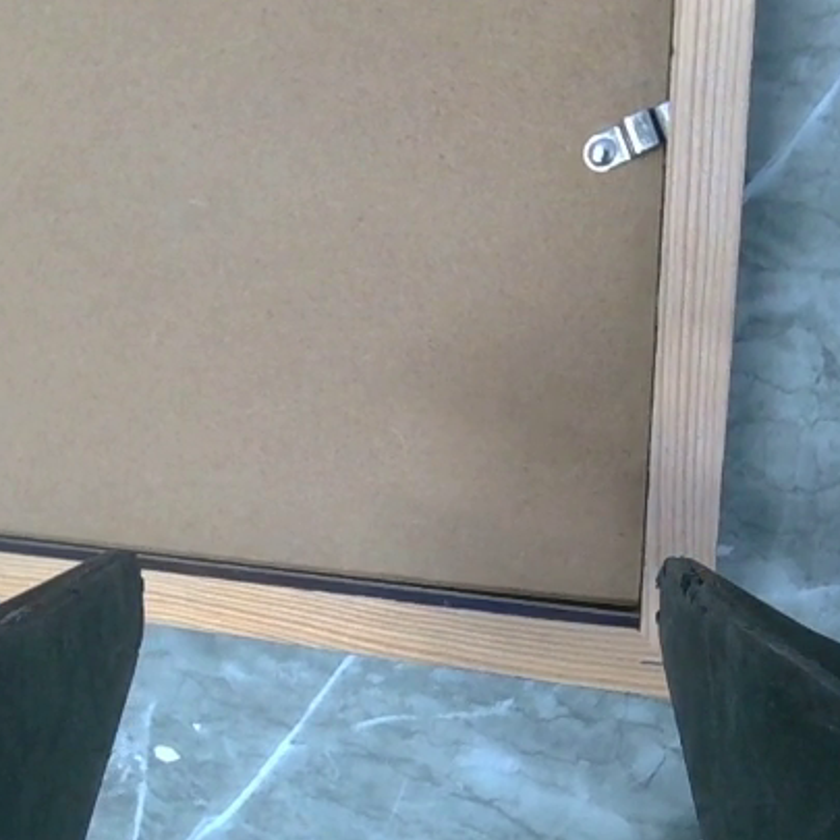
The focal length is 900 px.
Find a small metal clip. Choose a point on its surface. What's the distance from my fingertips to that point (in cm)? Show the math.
Where the fingertips would meet: at (396, 576), depth: about 14.9 cm
Small metal clip: at (637, 135), depth: about 18.4 cm
Ahead = object depth - fingertip depth = 18.4 - 14.9 = 3.5 cm
Right of the fingertips: about 4.8 cm
Down from the fingertips: about -8.6 cm
Total distance = sqrt(ahead^2 + right^2 + down^2) = sqrt(3.5^2 + 4.8^2 + (-8.6)^2) = 10.5 cm
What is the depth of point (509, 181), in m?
0.196
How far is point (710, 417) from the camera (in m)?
0.184
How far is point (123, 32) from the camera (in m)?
0.218
